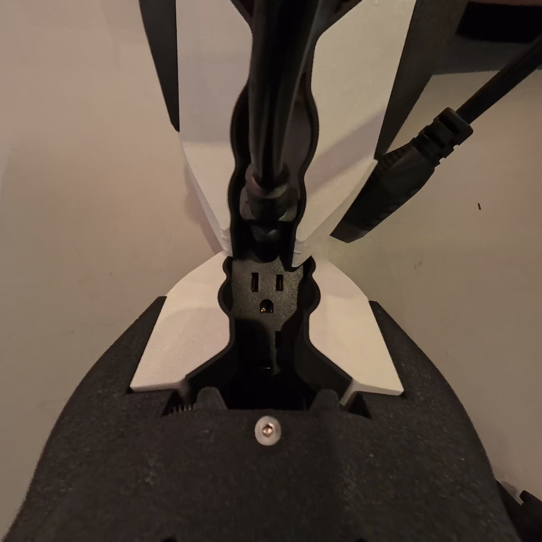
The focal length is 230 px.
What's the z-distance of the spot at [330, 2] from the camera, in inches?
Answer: 2.8
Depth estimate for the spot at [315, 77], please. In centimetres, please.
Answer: 7.3
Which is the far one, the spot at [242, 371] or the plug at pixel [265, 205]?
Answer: spot at [242, 371]
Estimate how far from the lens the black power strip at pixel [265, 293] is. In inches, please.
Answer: 4.7
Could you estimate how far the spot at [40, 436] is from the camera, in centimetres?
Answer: 13.1
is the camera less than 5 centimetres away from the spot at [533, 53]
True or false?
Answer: False
